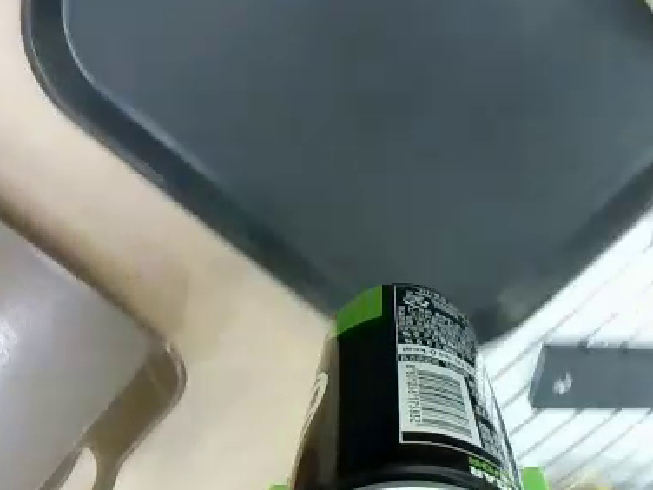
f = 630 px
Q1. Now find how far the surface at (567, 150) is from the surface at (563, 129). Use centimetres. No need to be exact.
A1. 1 centimeter

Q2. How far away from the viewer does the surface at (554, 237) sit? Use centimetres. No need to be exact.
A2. 28 centimeters

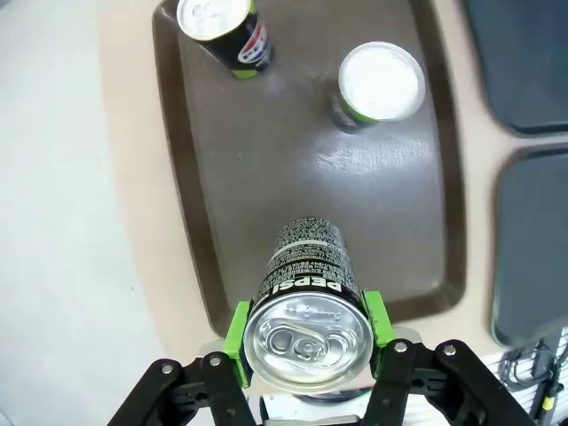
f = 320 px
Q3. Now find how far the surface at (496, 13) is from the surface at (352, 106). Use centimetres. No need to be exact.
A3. 27 centimeters

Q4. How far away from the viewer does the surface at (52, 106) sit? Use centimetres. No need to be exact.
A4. 31 centimeters

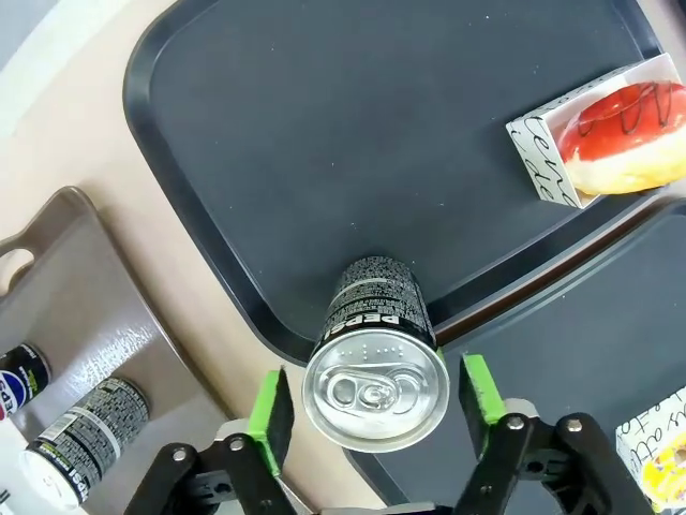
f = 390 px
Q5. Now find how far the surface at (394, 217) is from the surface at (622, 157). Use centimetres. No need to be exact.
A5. 13 centimeters

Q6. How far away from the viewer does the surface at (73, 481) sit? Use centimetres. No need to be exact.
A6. 17 centimeters

